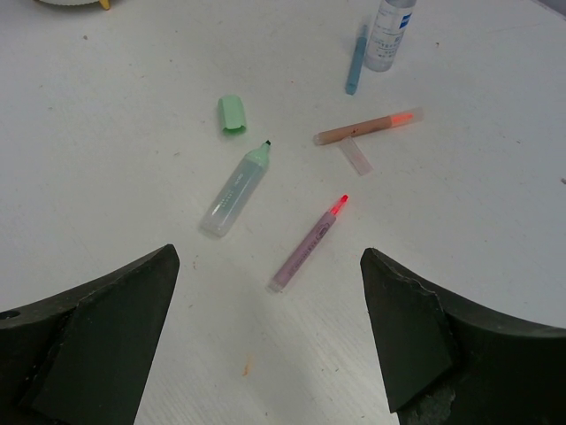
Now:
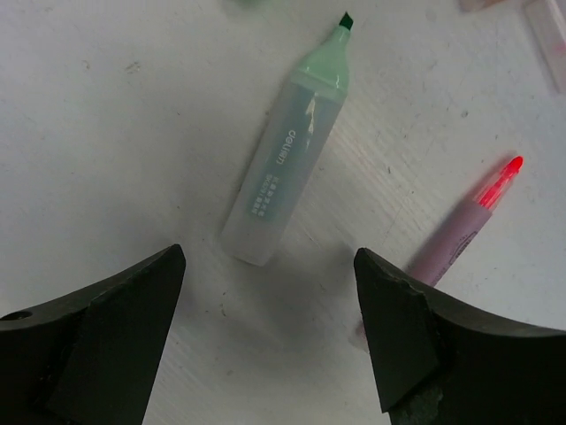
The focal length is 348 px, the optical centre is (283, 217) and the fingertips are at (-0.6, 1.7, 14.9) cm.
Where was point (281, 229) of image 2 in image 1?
[232, 219]
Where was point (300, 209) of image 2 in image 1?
[243, 215]
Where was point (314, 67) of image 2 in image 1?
[254, 154]
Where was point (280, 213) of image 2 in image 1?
[233, 209]
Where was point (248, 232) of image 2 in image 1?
[216, 216]
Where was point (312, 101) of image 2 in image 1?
[252, 165]
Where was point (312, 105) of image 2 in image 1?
[252, 167]
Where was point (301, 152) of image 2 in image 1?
[245, 184]
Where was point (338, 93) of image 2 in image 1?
[264, 165]
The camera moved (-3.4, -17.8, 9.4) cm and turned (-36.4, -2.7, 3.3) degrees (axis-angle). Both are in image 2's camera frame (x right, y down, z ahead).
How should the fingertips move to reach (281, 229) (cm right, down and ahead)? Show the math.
Same point in image 1: (232, 219)
Lens distortion: small
Corrected for the turn = (232, 219) rotated by (36.4, 2.7, -3.3) degrees = (232, -32)
Parallax in y = -32 - 229 = -261 px
Pixels from centre = -32 - 217 = -249 px
Depth = (focal length * move down - pixels from centre * move ahead) / parallax = (348 * (-17.8) - (-249) * 9.4) / (-261) = (-6194.4 - (-2340.6)) / (-261) = -3853.8 / (-261) = 14.8 cm
Right of the camera = (x - centre x) * depth / focal length = (281 - 283) * 14.8 / 348 = -0.1 cm
Down from the camera = (y - centre y) * depth / focal length = (229 - 217) * 14.8 / 348 = 0.5 cm
From the fingertips = (right, down, depth) - fingertips = (-0.1, 0.5, 14.8) - (-0.6, 1.7, 14.9) = (0.5, -1.2, -0.1) cm
Between the fingers? maybe
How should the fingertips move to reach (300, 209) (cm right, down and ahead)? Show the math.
Same point in image 1: (243, 215)
Lens distortion: small
Corrected for the turn = (243, 215) rotated by (36.4, 2.7, -3.3) degrees = (245, -39)
Parallax in y = -39 - 209 = -248 px
Pixels from centre = -39 - 217 = -256 px
Depth = (focal length * move down - pixels from centre * move ahead) / parallax = (348 * (-17.8) - (-256) * 9.4) / (-248) = (-6194.4 - (-2406.4)) / (-248) = -3788 / (-248) = 15.3 cm
Right of the camera = (x - centre x) * depth / focal length = (300 - 283) * 15.3 / 348 = 0.7 cm
Down from the camera = (y - centre y) * depth / focal length = (209 - 217) * 15.3 / 348 = -0.4 cm
From the fingertips = (right, down, depth) - fingertips = (0.7, -0.4, 15.3) - (-0.6, 1.7, 14.9) = (1.3, -2.1, 0.4) cm
Between the fingers? no
